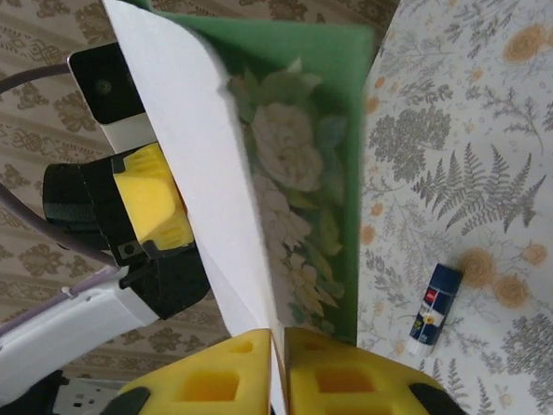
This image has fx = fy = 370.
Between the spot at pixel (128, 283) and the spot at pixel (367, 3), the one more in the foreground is the spot at pixel (128, 283).
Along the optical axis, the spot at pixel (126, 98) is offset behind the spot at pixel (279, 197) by 14.5 centimetres.
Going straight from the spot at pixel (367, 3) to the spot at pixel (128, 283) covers 63.7 centimetres.
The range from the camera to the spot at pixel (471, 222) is 38.1 centimetres.
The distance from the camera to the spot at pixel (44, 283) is 67.2 centimetres.
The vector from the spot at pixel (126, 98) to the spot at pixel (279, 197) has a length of 18.1 centimetres.
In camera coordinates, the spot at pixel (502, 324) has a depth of 32.7 centimetres.
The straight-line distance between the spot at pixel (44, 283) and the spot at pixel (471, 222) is 71.4 centimetres.
